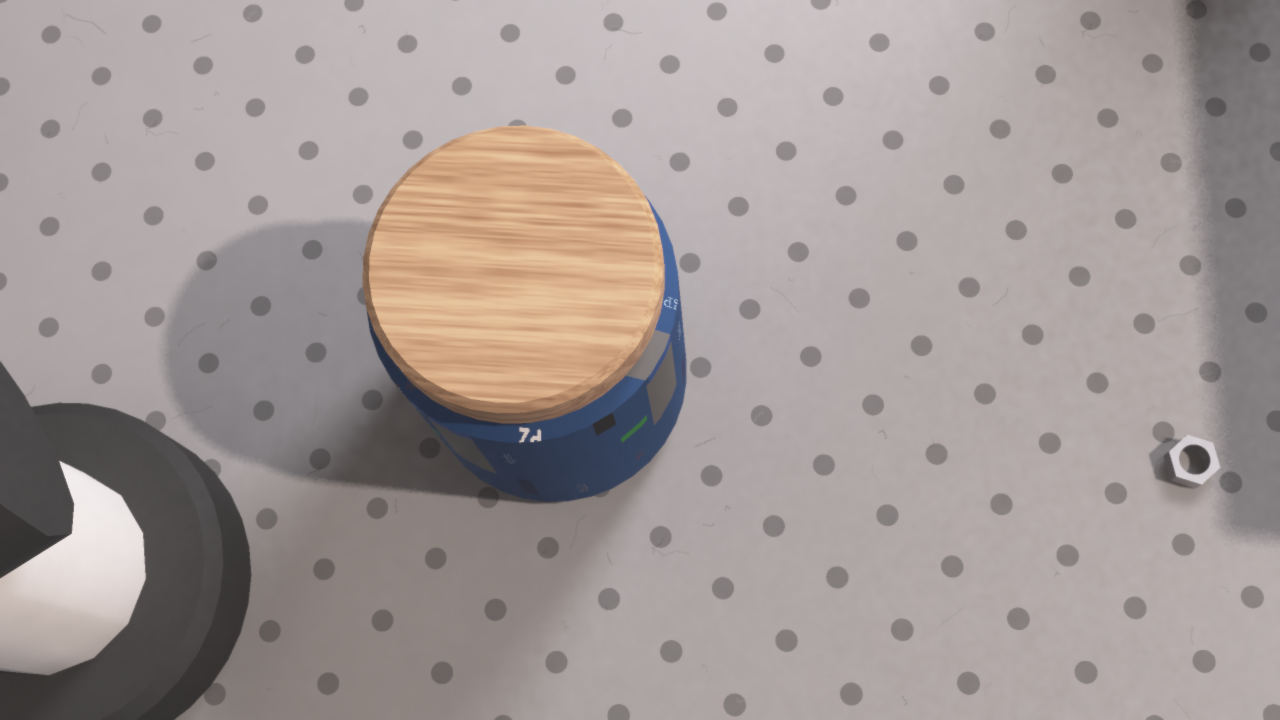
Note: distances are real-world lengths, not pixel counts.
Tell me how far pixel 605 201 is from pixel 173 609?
168 millimetres

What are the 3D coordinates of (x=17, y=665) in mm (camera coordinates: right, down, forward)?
(-158, 78, 407)

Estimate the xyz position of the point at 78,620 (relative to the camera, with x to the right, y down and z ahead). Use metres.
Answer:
(-0.142, 0.066, 0.405)

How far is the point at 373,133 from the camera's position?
505 millimetres

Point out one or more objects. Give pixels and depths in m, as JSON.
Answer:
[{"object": "nut", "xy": [1205, 454], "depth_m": 0.461}]

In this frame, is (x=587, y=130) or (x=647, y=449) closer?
(x=647, y=449)

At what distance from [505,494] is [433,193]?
12.2 cm

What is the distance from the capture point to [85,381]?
489 mm

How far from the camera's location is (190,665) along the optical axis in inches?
17.10

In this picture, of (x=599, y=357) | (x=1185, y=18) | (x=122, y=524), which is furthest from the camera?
(x=1185, y=18)

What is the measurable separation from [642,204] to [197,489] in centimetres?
15.8

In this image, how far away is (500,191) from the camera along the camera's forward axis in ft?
1.246

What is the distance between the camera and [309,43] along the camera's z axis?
0.514 metres

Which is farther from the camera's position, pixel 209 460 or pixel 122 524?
pixel 209 460

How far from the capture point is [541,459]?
1.329 feet

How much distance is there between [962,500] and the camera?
0.465 metres

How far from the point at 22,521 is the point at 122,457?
0.142 meters

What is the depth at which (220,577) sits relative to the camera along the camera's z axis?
17.29 inches
